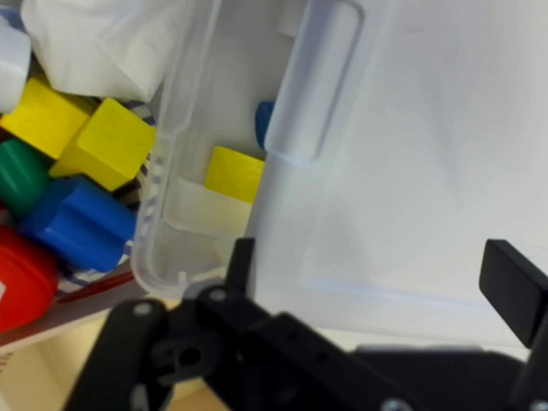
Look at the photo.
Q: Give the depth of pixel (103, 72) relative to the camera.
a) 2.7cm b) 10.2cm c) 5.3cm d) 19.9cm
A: d
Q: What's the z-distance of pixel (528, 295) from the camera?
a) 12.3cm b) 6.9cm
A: a
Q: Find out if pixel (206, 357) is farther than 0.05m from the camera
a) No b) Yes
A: b
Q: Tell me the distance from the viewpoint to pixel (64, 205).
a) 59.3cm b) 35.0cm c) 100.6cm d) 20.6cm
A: d
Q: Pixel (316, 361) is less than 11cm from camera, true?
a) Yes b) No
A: a
